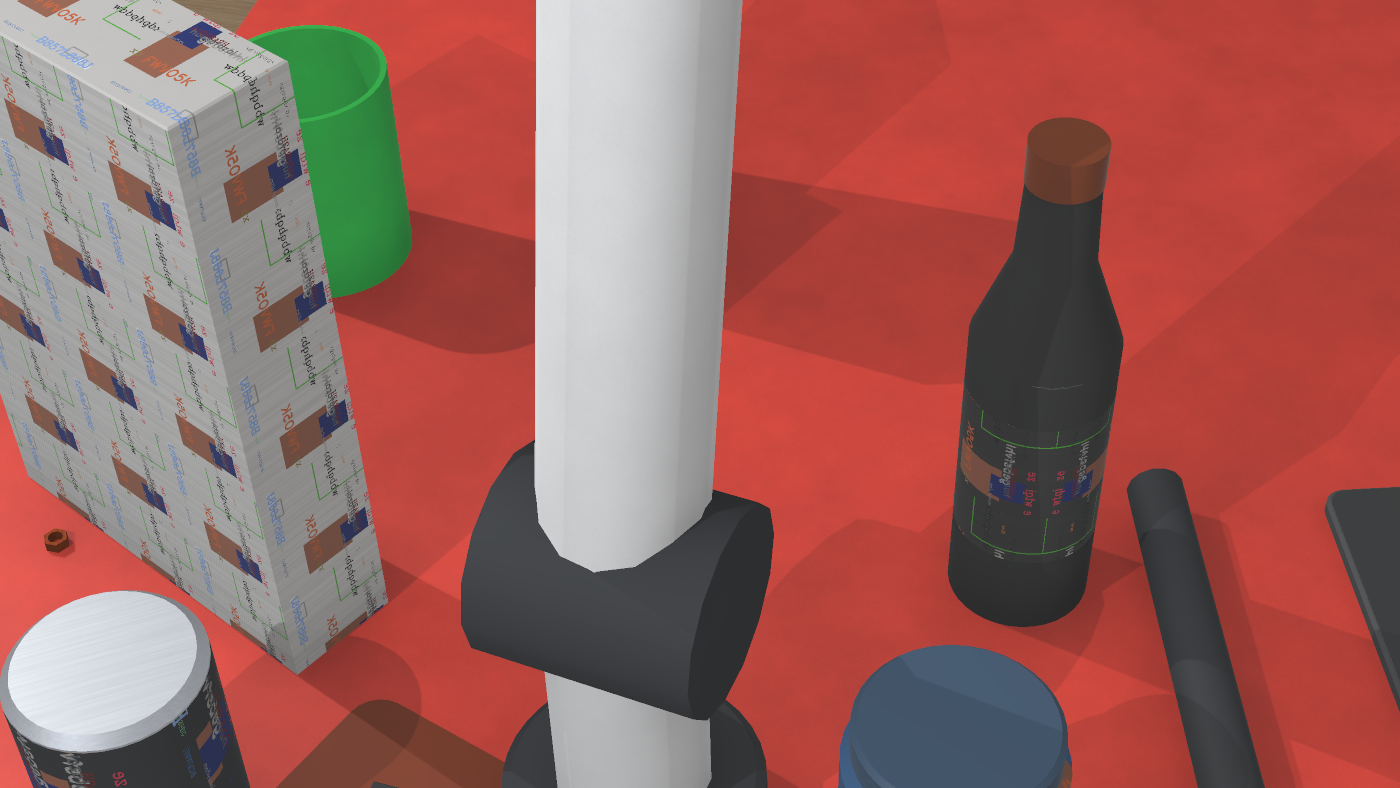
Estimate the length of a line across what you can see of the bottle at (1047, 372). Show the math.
Actual span ≈ 5.8 cm
Endpoints: (966, 365), (1117, 379)
Span in pixels = √((1117 - 966)² + (379 - 365)²) = 152 px
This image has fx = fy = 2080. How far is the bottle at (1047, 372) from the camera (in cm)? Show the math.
Depth = focal length · actual span / span in pixels = 2080 · 5.8 / 152 = 79.4 cm
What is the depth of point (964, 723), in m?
0.700
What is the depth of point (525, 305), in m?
1.046
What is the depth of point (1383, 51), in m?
1.195
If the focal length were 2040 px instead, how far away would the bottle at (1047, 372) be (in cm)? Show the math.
Depth = focal length · actual span / span in pixels = 2040 · 5.8 / 152 = 77.8 cm
